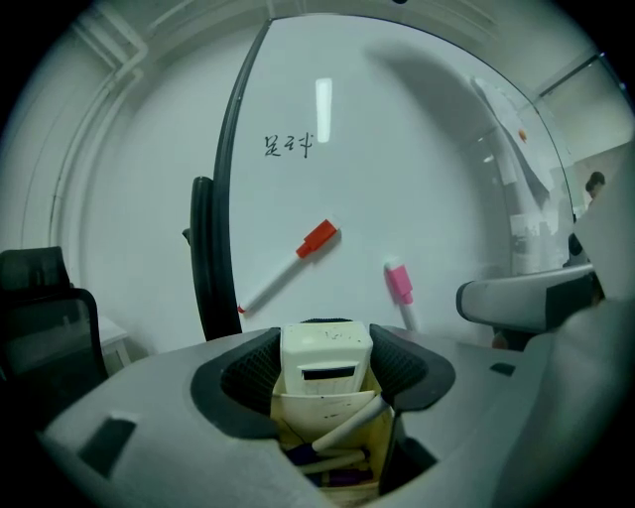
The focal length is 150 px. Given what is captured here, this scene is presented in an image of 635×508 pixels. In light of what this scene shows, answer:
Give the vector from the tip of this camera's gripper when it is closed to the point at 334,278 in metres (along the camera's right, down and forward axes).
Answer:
(0.003, -0.034, 0.013)

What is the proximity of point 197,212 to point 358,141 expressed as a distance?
165 millimetres

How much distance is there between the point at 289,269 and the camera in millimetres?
122

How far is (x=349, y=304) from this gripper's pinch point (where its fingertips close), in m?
0.02

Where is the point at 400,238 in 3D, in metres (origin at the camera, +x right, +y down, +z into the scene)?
(0.068, -0.014, 0.122)

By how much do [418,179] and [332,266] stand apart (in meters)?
0.12

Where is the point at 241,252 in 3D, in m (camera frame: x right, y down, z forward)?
(-0.071, -0.002, 0.124)

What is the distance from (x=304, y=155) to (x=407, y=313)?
17.2cm

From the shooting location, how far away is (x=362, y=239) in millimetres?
122

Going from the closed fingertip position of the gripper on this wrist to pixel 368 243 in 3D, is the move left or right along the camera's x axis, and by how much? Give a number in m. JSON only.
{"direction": "right", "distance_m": 0.031}

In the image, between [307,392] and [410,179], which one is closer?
[307,392]

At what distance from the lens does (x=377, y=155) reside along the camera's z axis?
0.395 ft

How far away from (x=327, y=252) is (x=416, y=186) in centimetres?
10.5

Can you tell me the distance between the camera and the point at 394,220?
12.2cm

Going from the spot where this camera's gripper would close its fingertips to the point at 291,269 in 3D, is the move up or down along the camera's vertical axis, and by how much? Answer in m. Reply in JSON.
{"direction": "up", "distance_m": 0.041}

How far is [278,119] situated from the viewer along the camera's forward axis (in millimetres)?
120

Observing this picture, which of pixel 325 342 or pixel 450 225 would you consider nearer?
pixel 325 342

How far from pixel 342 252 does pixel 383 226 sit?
0.04m

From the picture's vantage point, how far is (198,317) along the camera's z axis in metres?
0.13

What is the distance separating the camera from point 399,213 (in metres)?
0.12

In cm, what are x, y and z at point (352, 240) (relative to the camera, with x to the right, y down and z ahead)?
(2.5, -1.2, 12.2)

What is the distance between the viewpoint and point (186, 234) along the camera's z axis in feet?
0.40

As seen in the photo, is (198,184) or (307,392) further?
(198,184)

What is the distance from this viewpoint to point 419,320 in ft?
0.40

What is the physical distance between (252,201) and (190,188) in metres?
0.08
